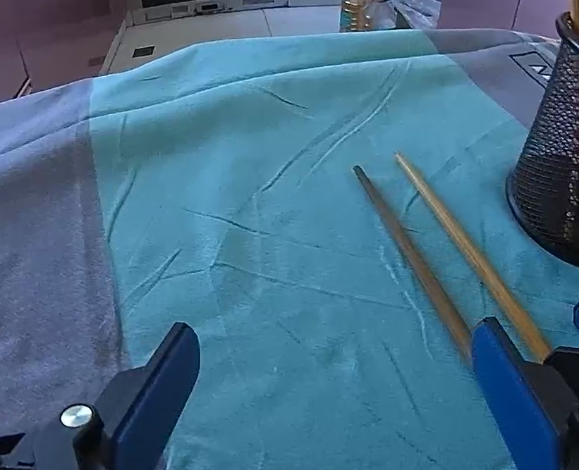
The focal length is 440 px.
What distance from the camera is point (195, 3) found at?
81.20 inches

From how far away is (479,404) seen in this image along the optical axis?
0.13m

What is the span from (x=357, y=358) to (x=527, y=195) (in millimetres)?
110

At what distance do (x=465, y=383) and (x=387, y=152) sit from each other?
12.4cm

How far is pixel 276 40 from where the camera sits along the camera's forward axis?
0.28m

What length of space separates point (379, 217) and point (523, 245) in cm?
6.7

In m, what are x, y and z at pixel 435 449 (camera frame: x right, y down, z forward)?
(0.045, 0.069, 0.121)

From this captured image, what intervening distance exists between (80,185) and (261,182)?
0.09 meters

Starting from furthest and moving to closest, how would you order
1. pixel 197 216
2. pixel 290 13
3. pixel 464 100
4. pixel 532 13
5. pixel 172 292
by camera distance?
1. pixel 290 13
2. pixel 532 13
3. pixel 464 100
4. pixel 197 216
5. pixel 172 292

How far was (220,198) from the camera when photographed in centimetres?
19.3

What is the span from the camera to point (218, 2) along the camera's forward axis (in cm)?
208.6

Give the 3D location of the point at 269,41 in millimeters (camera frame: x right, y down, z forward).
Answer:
(-16, -132, 277)

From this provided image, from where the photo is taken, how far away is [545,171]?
0.541 ft

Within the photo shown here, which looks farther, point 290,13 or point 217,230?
point 290,13

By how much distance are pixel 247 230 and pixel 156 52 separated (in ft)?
6.44

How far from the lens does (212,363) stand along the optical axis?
0.469 feet

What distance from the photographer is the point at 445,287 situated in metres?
0.16

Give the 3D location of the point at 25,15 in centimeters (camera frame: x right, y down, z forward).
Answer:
(-70.6, -54.8, 86.8)

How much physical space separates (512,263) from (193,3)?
235.4 cm

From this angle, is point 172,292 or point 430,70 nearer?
point 172,292

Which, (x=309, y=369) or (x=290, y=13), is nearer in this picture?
(x=309, y=369)

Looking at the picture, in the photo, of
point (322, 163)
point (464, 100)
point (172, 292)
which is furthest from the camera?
point (464, 100)

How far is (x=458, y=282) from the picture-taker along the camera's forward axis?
6.40 inches
